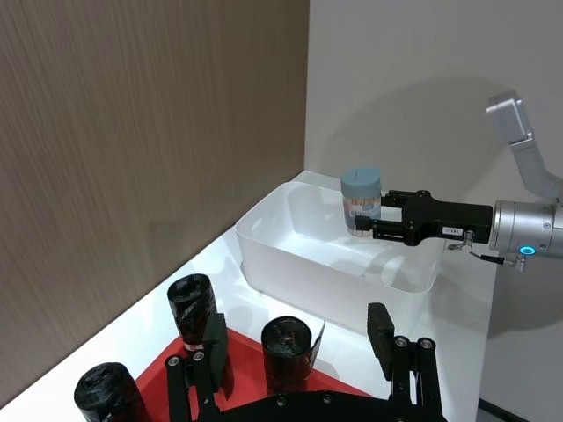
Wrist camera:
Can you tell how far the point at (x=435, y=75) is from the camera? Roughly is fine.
693 mm.
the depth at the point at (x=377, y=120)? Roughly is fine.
800 mm.
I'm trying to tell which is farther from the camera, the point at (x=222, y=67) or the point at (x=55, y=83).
The point at (x=222, y=67).
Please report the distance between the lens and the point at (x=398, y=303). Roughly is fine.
432 mm.
